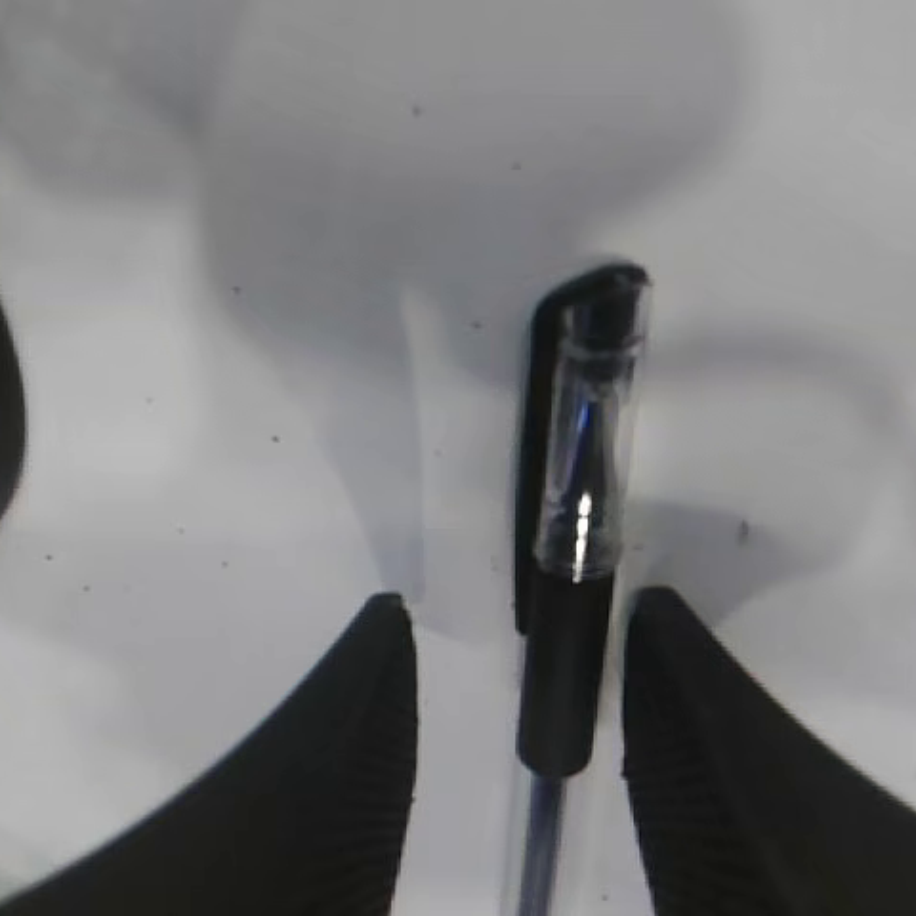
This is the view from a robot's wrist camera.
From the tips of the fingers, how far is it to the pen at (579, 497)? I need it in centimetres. 2.6 cm
